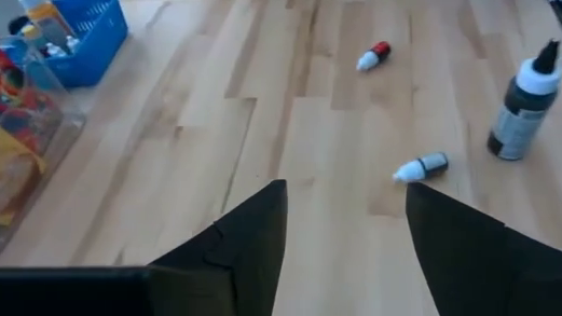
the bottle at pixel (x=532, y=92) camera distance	0.257 m.
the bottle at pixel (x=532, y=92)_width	0.033 m.
